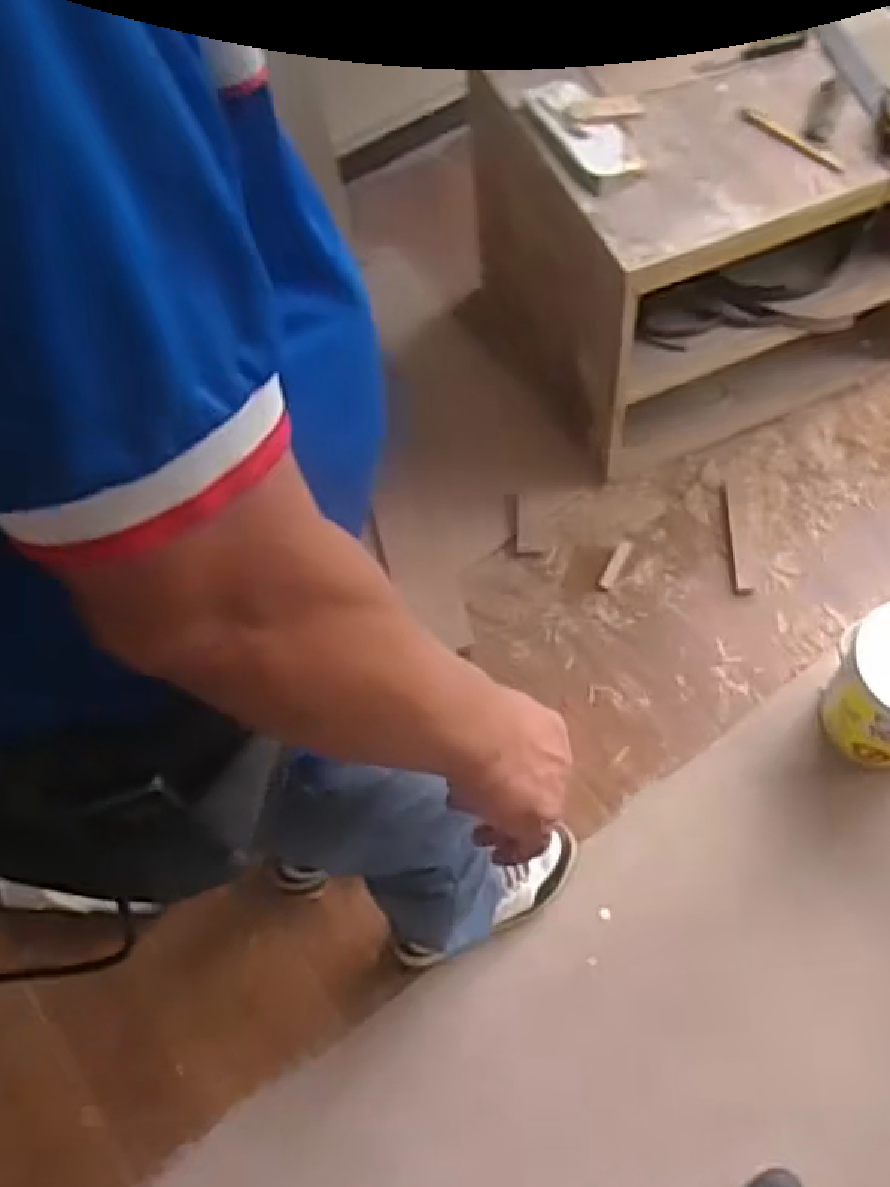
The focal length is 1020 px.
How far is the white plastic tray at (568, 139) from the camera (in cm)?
135.2
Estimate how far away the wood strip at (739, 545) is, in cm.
162.9
